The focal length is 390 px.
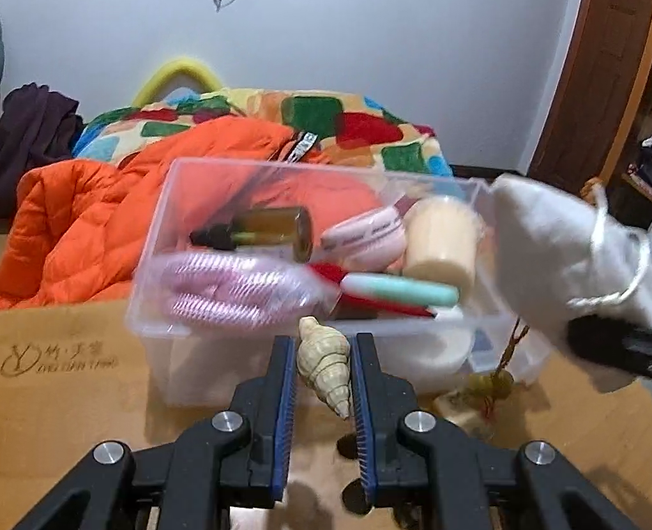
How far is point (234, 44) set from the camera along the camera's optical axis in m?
1.47

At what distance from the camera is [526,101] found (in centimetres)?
210.9

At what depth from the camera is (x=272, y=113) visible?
940mm

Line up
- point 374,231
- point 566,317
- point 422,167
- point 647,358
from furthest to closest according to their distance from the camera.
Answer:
point 422,167, point 374,231, point 566,317, point 647,358

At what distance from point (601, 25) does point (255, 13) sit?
1931 millimetres

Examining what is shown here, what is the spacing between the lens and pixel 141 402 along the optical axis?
19.3 centimetres

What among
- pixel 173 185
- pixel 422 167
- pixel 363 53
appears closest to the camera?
pixel 173 185

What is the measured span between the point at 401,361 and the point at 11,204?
888 millimetres

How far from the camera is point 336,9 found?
1.49 m

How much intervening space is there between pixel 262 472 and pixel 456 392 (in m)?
0.19

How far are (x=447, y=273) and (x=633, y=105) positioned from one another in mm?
1414

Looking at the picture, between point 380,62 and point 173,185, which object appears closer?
point 173,185

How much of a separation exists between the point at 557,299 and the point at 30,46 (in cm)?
190.2

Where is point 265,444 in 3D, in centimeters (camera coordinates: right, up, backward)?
(-1.3, -3.8, -7.5)

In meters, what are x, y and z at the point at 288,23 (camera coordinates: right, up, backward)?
(-0.166, 1.051, -1.479)

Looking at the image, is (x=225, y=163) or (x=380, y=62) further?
(x=380, y=62)

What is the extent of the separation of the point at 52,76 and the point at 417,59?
1746 mm

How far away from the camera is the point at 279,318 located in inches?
5.97

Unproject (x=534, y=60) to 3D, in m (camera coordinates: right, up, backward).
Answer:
(1.280, 1.238, -1.918)

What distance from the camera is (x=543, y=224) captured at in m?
0.12

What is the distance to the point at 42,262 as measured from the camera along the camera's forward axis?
35.9 cm

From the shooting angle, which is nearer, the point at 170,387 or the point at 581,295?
the point at 581,295

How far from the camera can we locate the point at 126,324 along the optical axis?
0.15 metres
